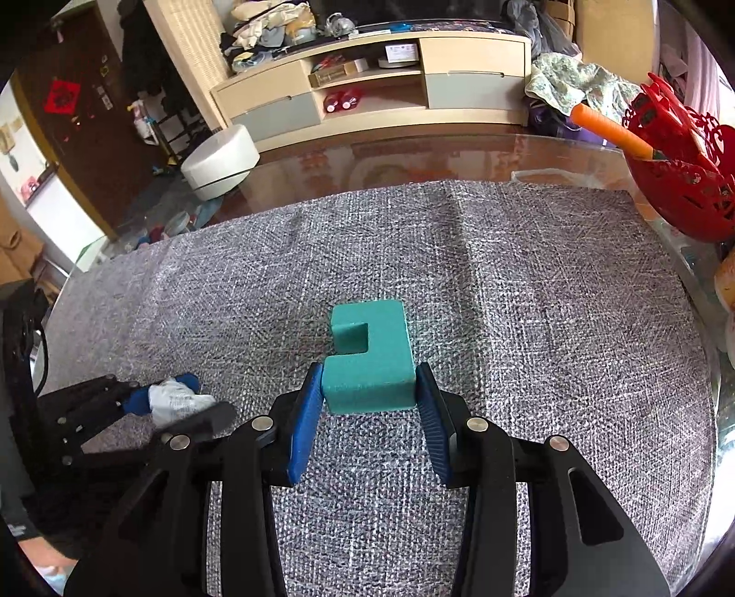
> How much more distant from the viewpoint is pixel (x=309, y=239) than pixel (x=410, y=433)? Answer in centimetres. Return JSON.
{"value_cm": 8.8}
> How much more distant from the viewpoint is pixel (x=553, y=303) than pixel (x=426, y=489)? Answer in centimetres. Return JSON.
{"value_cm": 3.6}
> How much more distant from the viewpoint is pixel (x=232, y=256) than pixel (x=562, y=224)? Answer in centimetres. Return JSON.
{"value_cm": 5.4}
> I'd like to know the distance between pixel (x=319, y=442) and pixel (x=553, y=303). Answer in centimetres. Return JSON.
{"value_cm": 15.9}
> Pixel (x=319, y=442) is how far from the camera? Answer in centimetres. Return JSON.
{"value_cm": 13.5}
